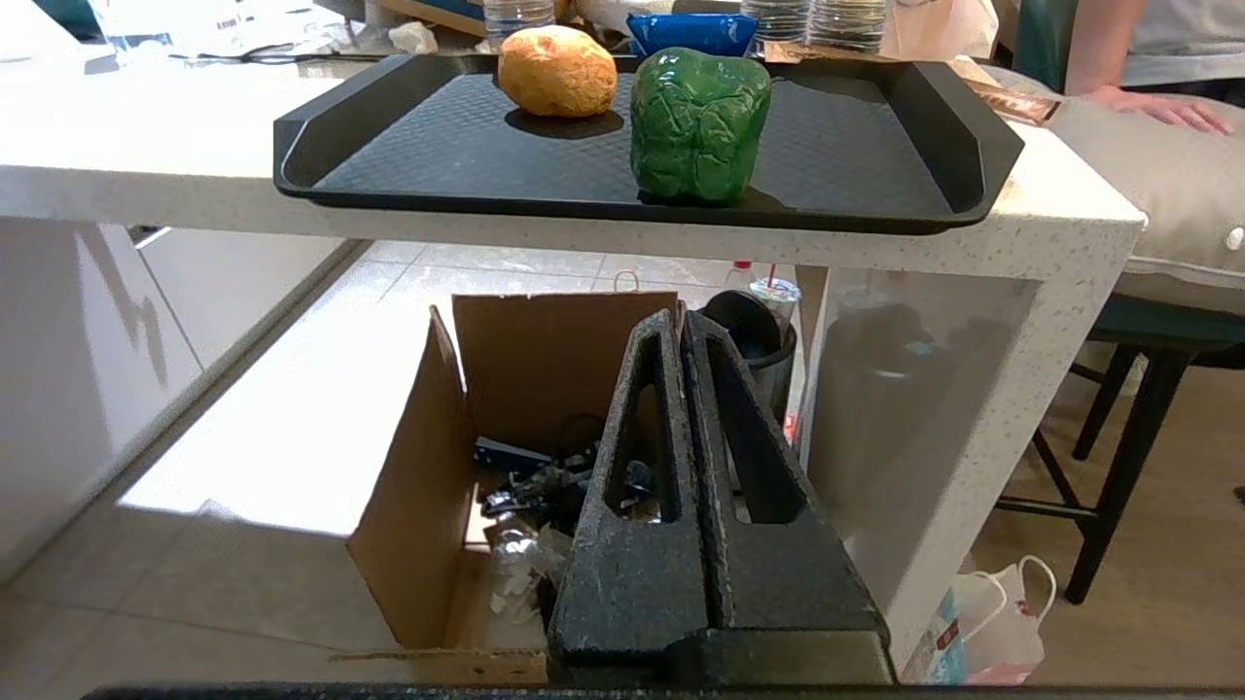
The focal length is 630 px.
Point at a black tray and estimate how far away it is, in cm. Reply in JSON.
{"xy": [888, 157], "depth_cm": 43.6}
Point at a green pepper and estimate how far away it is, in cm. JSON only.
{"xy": [697, 90], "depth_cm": 32.9}
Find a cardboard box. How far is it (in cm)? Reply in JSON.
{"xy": [542, 343], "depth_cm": 116.2}
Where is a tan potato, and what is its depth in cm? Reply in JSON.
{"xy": [555, 66], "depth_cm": 48.7}
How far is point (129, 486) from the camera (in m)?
1.329
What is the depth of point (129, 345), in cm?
132.2
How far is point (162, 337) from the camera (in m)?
1.401
